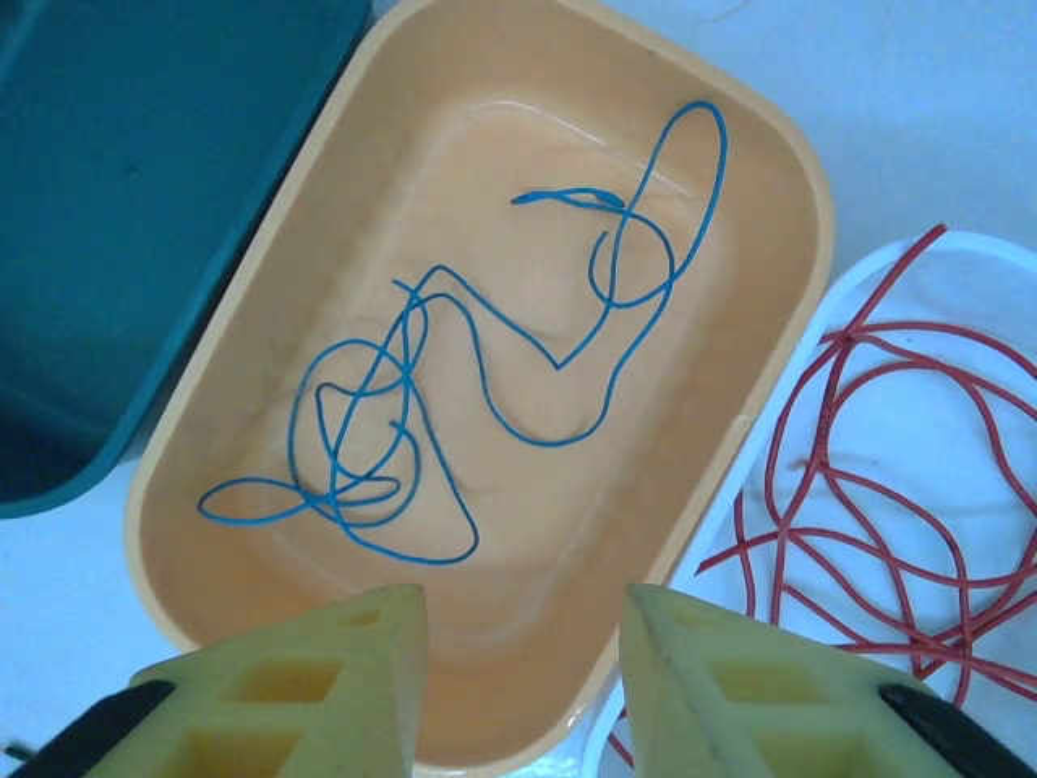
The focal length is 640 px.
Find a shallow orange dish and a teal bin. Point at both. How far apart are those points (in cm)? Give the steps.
Shallow orange dish: at (470, 104), depth ≈ 25.1 cm
Teal bin: at (156, 117), depth ≈ 25.8 cm
Gap in the image plane ≈ 12.9 cm
Depth gap = 25.8 − 25.1 = 0.7 cm
Distance = √(gap in the image plane² + depth gap²) = √(12.9² + 0.7²) = 12.9 cm
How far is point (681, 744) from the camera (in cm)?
6.2
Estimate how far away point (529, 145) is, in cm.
25.4
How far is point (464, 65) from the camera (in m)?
0.230
